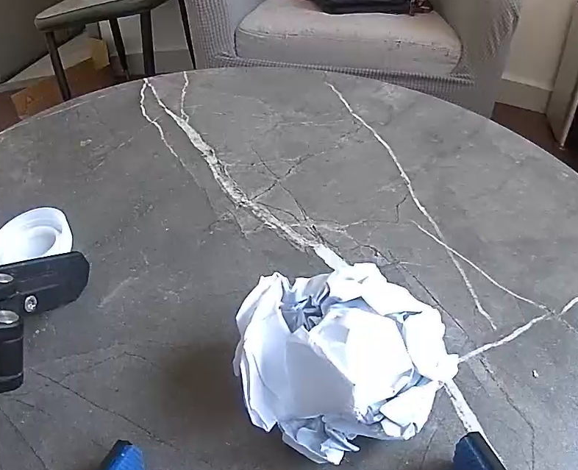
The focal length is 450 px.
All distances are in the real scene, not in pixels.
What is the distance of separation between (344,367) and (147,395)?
0.069 m

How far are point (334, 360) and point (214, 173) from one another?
13.8cm

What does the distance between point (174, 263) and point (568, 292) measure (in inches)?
6.13

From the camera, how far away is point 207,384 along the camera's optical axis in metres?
0.131

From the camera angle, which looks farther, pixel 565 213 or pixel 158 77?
pixel 158 77

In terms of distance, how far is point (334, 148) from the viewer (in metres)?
0.227

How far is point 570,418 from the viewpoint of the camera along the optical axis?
0.115 metres

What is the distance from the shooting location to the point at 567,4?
3.784 feet

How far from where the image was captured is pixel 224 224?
185 mm

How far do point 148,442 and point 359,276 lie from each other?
0.076 meters

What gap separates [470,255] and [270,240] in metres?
0.079

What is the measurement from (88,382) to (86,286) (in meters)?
0.045

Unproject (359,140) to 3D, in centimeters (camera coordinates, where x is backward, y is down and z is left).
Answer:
(-23.2, -5.0, -3.7)

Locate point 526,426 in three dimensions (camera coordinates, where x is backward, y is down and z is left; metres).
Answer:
(-0.115, 0.055, -0.073)

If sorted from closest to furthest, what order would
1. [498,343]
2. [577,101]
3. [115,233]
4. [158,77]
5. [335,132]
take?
[498,343], [115,233], [335,132], [158,77], [577,101]

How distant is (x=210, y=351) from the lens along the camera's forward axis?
0.457 feet

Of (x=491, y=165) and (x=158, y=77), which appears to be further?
(x=158, y=77)

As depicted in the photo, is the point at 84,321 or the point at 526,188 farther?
the point at 526,188

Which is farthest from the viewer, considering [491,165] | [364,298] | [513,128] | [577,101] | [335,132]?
[513,128]

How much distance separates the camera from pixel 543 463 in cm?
10.5

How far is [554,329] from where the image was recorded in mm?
141

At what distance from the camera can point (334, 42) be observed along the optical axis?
88.7cm

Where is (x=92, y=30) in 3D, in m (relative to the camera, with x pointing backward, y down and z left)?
(-1.641, -0.895, 0.812)
